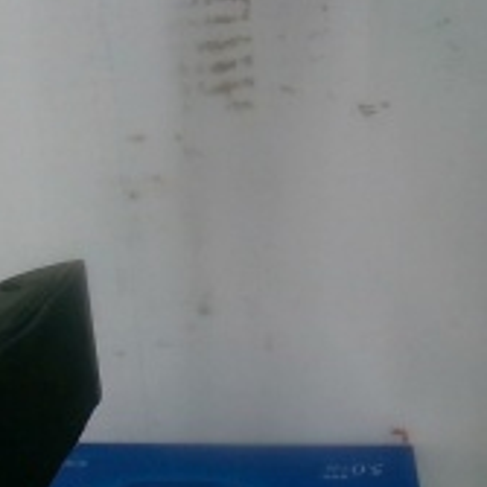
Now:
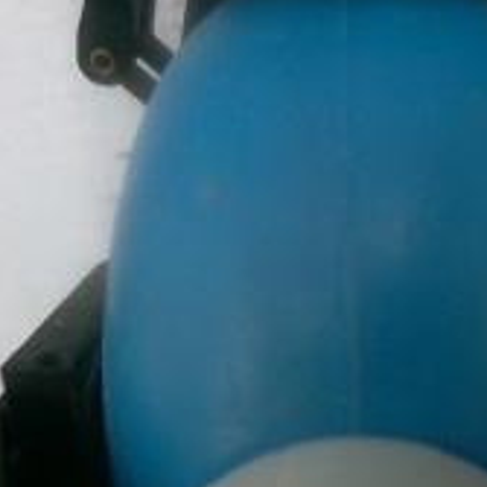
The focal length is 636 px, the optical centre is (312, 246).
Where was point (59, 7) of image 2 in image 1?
[87, 2]
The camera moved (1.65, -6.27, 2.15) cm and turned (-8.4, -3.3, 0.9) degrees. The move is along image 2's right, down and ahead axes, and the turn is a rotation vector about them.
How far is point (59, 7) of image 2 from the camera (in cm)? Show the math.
Match in image 1: (87, 2)
Lens distortion: small
With the camera's turn undone = (87, 2) rotated by (8.4, 3.3, -0.9) degrees = (109, -102)
Disparity in y = -102 − 7 = -109 px
Pixels from centre = -102 − 246 = -348 px
Depth = (focal length × move down − pixels from centre × move ahead) / disparity = (636 × (-6.27) − (-348) × 2.15) / (-109) = (-3987.72 − (-748.2)) / (-109) = -3239.52 / (-109) = 29.7 cm
